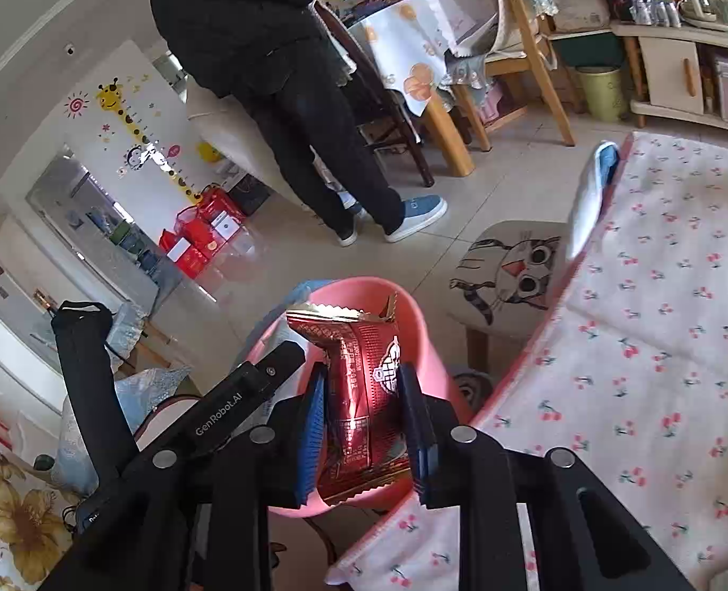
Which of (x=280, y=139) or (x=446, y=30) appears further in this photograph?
(x=280, y=139)

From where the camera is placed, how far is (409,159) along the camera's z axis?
5.576ft

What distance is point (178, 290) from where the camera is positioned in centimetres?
280.2

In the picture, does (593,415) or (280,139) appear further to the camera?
(280,139)

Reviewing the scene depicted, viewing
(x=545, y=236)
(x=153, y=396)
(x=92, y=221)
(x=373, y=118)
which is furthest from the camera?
(x=92, y=221)

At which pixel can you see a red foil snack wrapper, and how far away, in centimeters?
(360, 364), 11.0 centimeters

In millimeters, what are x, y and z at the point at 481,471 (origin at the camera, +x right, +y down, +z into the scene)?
(26, 40, 63)

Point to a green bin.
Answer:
[602, 92]

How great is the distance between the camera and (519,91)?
1395mm

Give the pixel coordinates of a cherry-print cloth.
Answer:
(675, 343)

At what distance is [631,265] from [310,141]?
3.301 ft

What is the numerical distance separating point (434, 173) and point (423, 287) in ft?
2.314

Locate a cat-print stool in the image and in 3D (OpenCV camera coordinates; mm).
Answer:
(515, 268), at (261, -46, 523)

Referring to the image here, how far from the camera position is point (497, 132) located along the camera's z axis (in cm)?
138.7

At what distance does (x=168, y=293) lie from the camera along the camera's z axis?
3023mm

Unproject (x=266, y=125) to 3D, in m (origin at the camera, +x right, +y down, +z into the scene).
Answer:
(-0.356, -0.615, 1.044)

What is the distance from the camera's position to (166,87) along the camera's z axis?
7.481 ft

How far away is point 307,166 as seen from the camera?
1191 mm

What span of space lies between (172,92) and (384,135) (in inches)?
96.30

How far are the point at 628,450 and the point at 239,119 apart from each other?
1568mm

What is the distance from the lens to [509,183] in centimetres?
111.3
